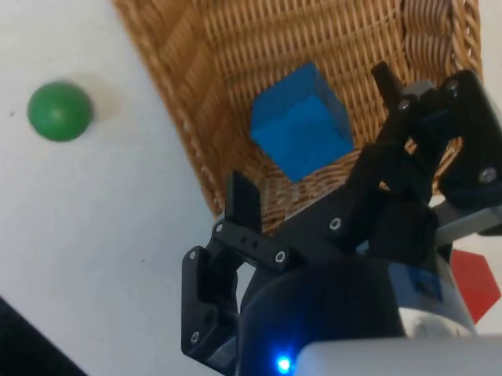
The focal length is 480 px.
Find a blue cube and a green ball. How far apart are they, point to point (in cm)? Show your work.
Blue cube: pixel (300, 125), depth ≈ 29.8 cm
Green ball: pixel (60, 107), depth ≈ 33.7 cm
Offset across the image ≈ 16.6 cm
Depth offset = 33.7 - 29.8 = 3.9 cm
Total distance = √(offset across the image² + depth offset²) = √(16.6² + 3.9²) = 17.1 cm
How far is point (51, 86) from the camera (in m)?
0.344
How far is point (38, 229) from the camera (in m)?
0.464
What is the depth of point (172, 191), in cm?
42.7
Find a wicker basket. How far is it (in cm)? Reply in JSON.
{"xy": [213, 52], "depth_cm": 32.9}
